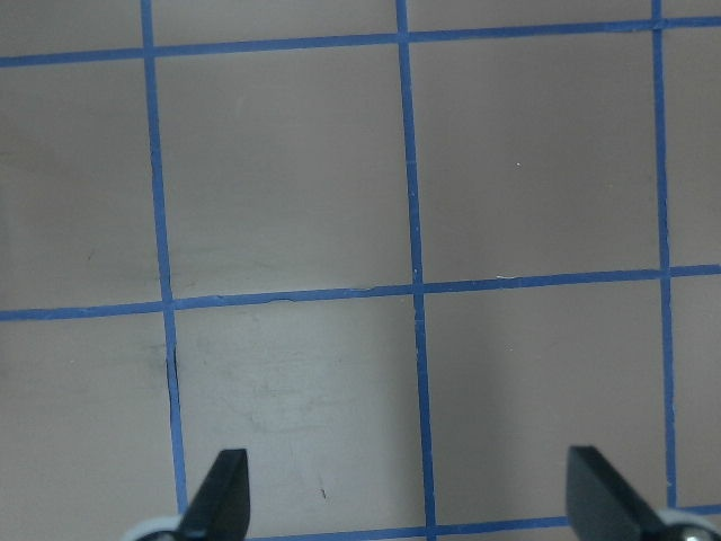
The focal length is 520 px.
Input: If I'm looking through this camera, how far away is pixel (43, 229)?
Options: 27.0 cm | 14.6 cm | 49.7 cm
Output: 49.7 cm
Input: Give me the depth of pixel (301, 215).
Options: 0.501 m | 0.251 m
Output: 0.501 m
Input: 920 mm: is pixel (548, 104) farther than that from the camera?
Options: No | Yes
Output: No
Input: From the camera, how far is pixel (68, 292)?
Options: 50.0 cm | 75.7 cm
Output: 50.0 cm
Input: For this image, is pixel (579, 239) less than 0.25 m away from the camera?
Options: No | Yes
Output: No
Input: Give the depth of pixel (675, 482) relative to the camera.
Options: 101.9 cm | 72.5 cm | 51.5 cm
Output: 51.5 cm
